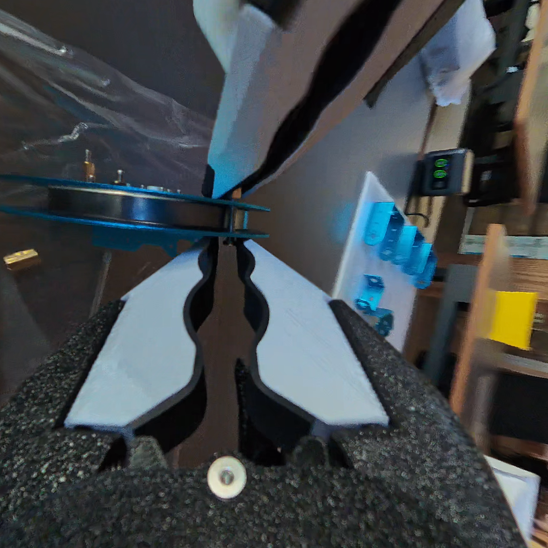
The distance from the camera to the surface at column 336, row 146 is 38.9 centimeters.
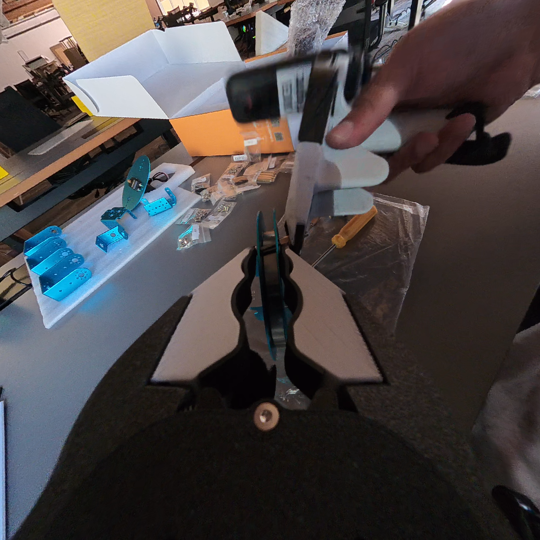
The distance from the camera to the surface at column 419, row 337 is 19.1 centimeters.
